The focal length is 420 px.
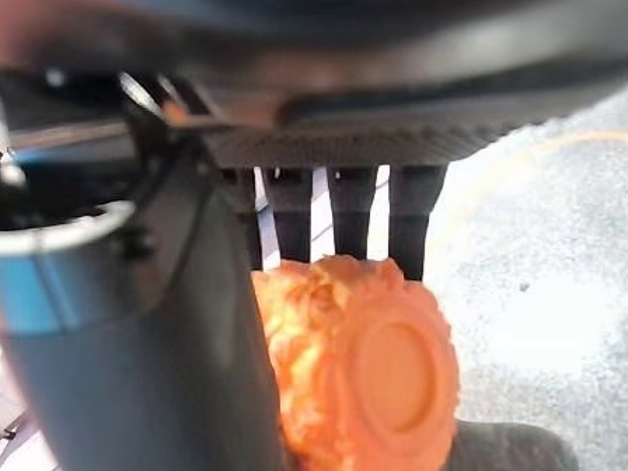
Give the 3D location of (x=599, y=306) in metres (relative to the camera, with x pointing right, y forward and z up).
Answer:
(0.094, 0.139, -0.024)

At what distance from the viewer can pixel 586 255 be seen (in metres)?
0.154

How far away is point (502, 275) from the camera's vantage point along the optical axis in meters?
0.179

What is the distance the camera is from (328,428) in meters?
0.094

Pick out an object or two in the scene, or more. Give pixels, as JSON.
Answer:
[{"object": "pineapple", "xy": [376, 384]}]

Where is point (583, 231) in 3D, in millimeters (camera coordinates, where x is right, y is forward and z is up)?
(102, 162, 1)

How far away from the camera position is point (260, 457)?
0.205ft

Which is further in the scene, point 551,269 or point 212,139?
point 551,269

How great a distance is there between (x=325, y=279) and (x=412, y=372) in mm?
35

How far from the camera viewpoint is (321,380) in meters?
0.097

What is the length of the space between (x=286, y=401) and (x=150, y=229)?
0.213 feet

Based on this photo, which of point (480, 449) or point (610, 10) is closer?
point (610, 10)

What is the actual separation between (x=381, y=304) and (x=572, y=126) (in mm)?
154

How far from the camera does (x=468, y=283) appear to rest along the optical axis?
0.192 metres

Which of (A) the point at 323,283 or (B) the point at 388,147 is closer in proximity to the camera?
(B) the point at 388,147

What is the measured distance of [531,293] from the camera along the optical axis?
161 mm

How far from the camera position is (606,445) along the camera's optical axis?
0.111 m

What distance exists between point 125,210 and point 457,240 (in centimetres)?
19.5
